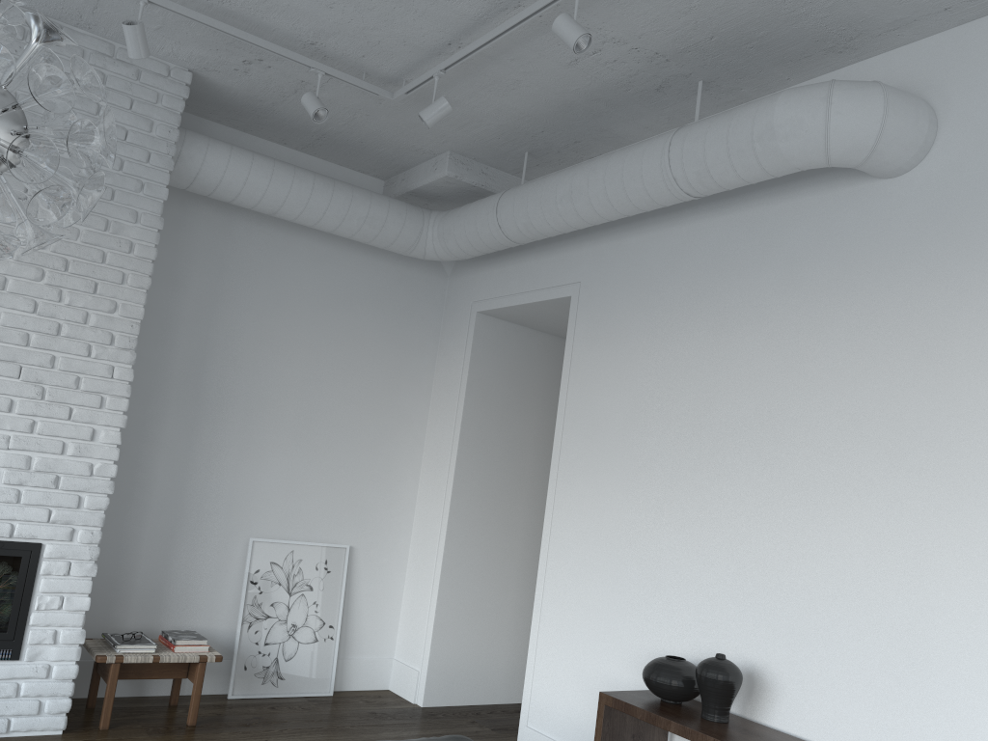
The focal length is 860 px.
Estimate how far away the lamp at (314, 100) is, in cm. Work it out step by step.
Edge pixels: (316, 70), (322, 123)
Real size ≈ 24.3 cm
Size in pixels = sqrt((322 - 316)^2 + (123 - 70)^2) = 53 px
Distance = focal length * real size / size in pixels = 860 * 24.3 / 53 = 394.3 cm
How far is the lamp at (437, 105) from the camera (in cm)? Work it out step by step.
Edge pixels: (443, 73), (423, 121)
Real size ≈ 23.4 cm
Size in pixels = sqrt((443 - 423)^2 + (121 - 73)^2) = 52 px
Distance = focal length * real size / size in pixels = 860 * 23.4 / 52 = 387.0 cm
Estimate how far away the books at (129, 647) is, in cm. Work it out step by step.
Edge pixels: (112, 646), (156, 647)
Real size ≈ 22.3 cm
Size in pixels = sqrt((156 - 112)^2 + (647 - 646)^2) = 44 px
Distance = focal length * real size / size in pixels = 860 * 22.3 / 44 = 435.9 cm
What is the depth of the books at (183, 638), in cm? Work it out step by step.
Edge pixels: (161, 637), (205, 637)
Real size ≈ 23.2 cm
Size in pixels = 205 - 161 = 44 px
Distance = focal length * real size / size in pixels = 860 * 23.2 / 44 = 453.5 cm
